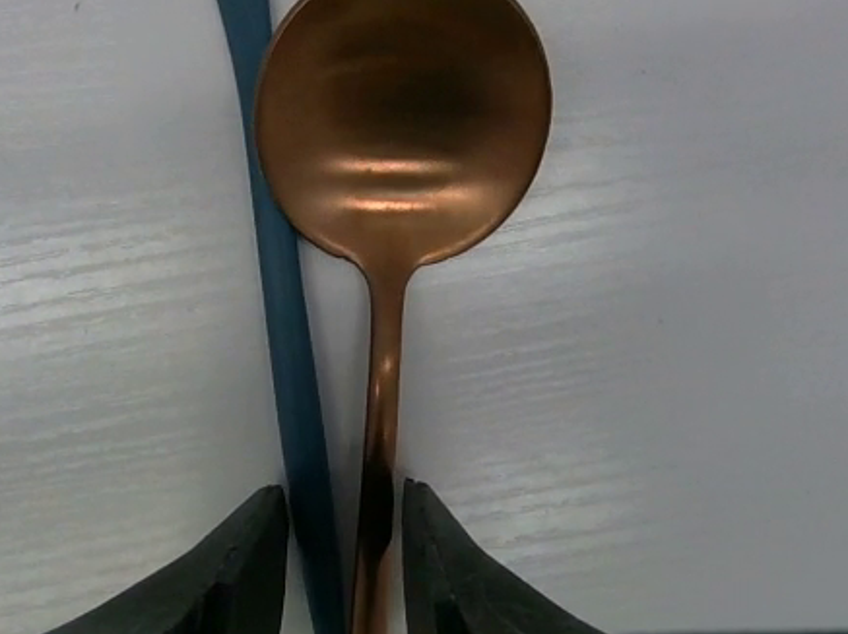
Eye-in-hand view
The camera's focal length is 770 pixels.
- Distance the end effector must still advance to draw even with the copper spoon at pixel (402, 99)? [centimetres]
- approximately 4.0 centimetres
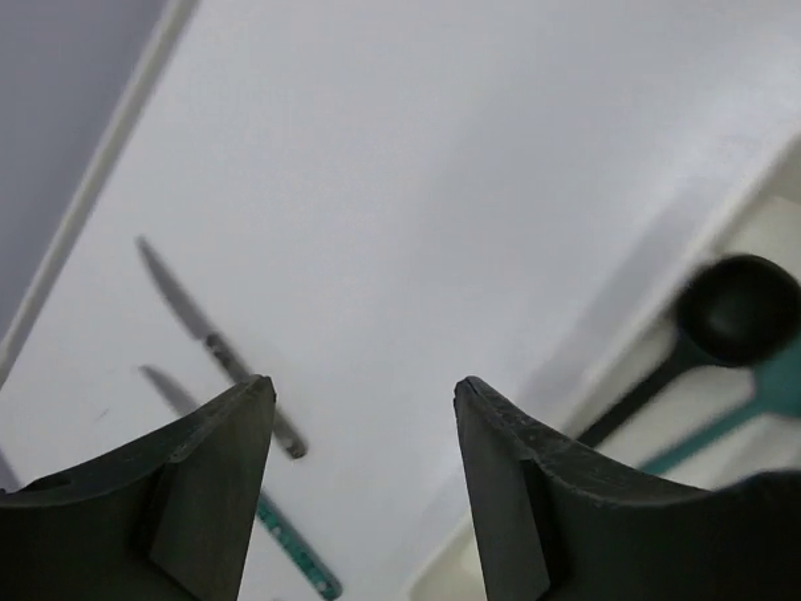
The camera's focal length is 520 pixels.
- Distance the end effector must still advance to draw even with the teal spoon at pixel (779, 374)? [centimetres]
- approximately 4.4 centimetres
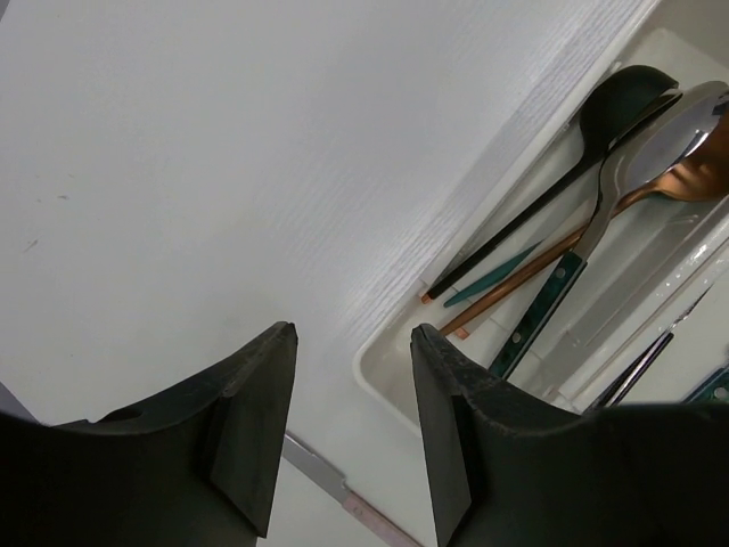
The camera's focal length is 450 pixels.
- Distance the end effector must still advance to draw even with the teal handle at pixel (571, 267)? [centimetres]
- approximately 7.4 centimetres
